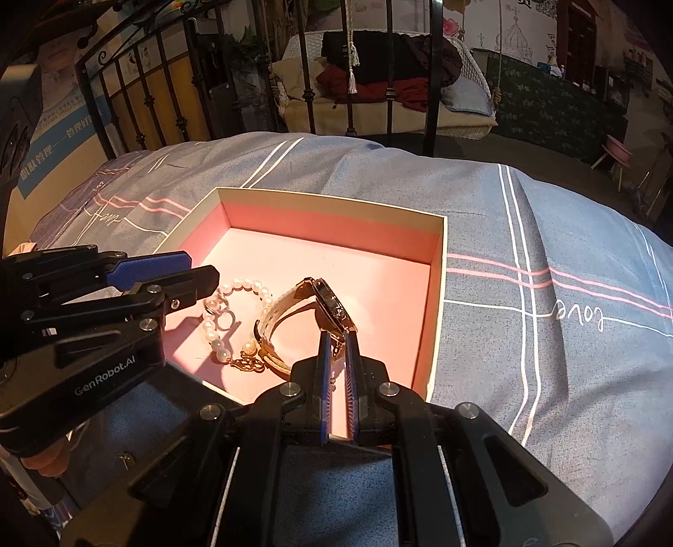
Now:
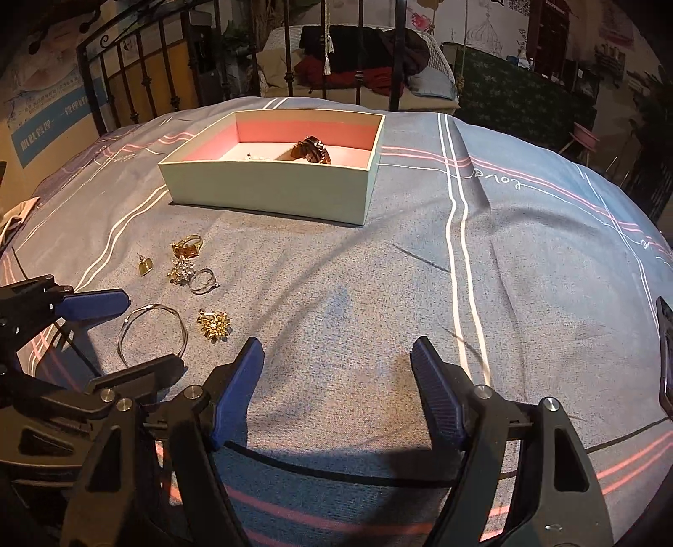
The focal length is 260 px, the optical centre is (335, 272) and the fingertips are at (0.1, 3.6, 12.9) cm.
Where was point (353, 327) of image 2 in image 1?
out of view
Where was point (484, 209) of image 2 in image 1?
[559, 398]
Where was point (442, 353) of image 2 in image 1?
out of view
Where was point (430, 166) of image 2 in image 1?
[499, 299]
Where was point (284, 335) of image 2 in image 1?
out of view
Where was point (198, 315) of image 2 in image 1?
out of view
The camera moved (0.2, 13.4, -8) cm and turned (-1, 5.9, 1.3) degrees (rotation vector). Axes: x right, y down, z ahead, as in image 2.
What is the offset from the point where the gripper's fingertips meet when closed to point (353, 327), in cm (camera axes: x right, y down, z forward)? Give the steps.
In image 1: out of view, so can't triangulate
Estimated depth ~ 13.2 cm
Right of the camera = (x - centre x) * depth / focal length = (353 - 335) * 13.2 / 260 = 0.9 cm
Down from the camera = (y - centre y) * depth / focal length = (327 - 272) * 13.2 / 260 = 2.8 cm
From the fingertips = (right, down, depth) - fingertips = (0.9, 2.8, 13.2) - (0.1, 3.6, 12.9) = (0.8, -0.8, 0.3) cm
Would closing now pinch that exact spot? yes
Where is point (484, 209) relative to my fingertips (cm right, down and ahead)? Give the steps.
In image 1: (559, 398)
Lens distortion: too large to triangulate
Estimated depth ~ 20.3 cm
Right of the camera ~ 13.5 cm
Down from the camera ~ -5.7 cm
From the fingertips = (right, down, depth) - fingertips = (13.5, -5.7, 20.3) - (0.1, 3.6, 12.9) = (13.4, -9.3, 7.4) cm
Would closing now pinch that exact spot? no
